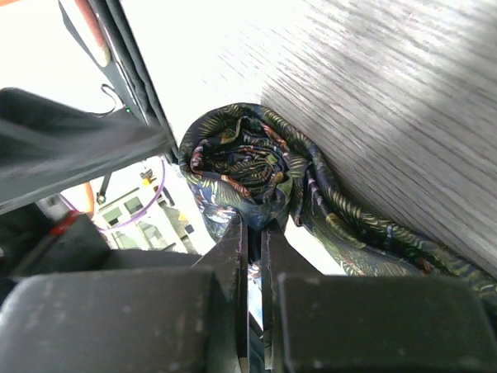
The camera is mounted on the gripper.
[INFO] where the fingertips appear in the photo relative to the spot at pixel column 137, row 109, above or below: Below.
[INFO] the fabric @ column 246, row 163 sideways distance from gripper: Left 6 millimeters.
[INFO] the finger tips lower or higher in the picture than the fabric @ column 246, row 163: Lower.
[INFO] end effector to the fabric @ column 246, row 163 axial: 15 millimeters.
